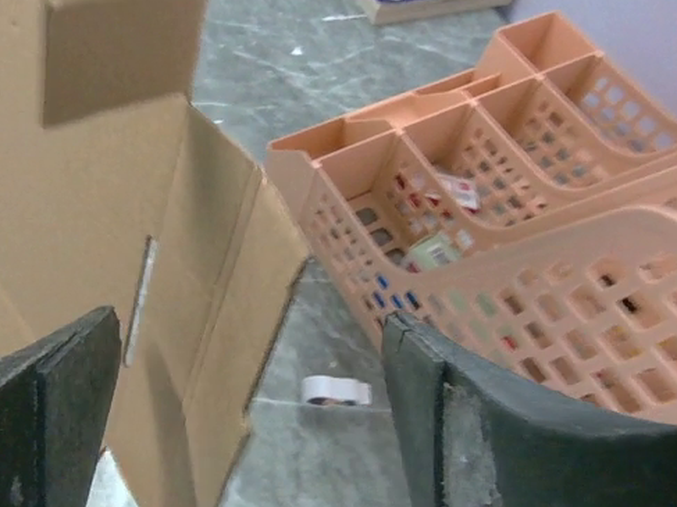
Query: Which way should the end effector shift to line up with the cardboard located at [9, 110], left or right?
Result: left
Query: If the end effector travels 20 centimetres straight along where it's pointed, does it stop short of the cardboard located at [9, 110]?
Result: No
